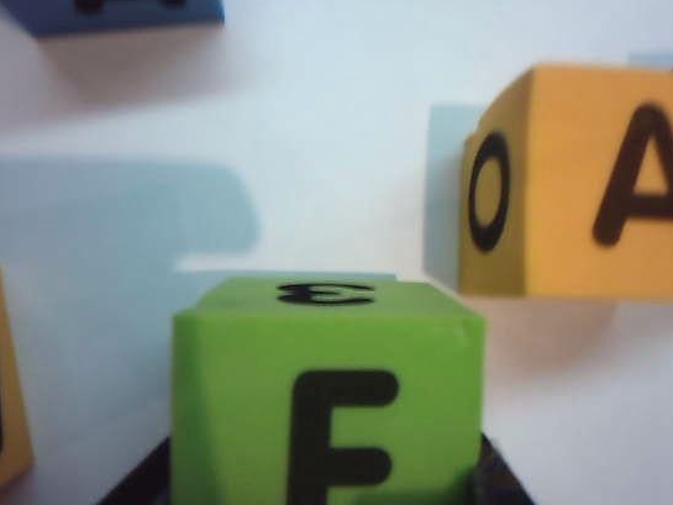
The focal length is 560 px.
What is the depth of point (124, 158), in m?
0.15
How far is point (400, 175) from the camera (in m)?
0.16
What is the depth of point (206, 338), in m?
0.09
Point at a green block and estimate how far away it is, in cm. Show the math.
Pixel: (329, 396)
Endpoints: (173, 396), (480, 396)
Span in pixels = 480 - 173 = 307 px
Physical span ~ 4.7 cm
Depth = focal length * physical span / span in pixels = 560 * 4.7 / 307 = 8.6 cm
